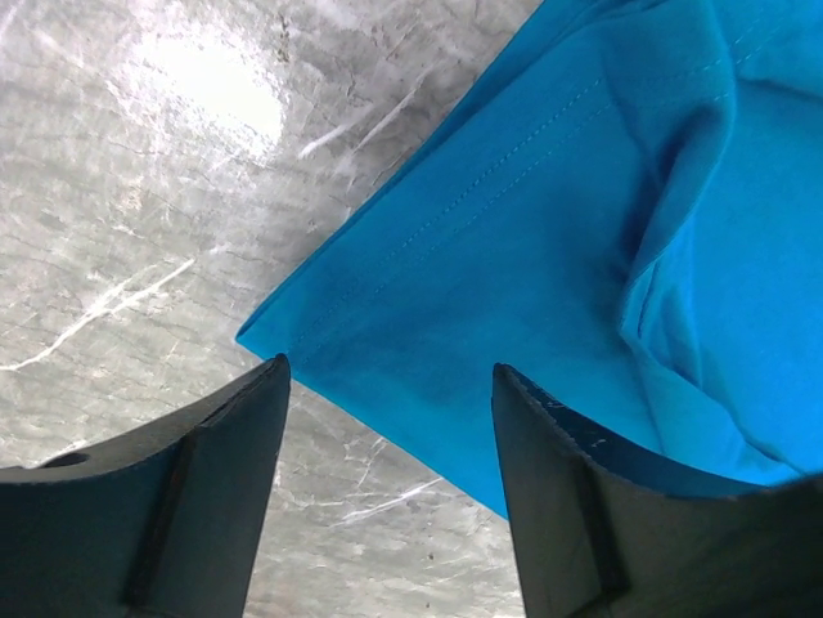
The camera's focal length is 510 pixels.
Q: Is the teal cloth at [605, 228] leftwards compared to the claw?
A: no
Q: How far ahead along the tool axis is the teal cloth at [605, 228] from the TCP?
A: Roughly 3.2 centimetres.
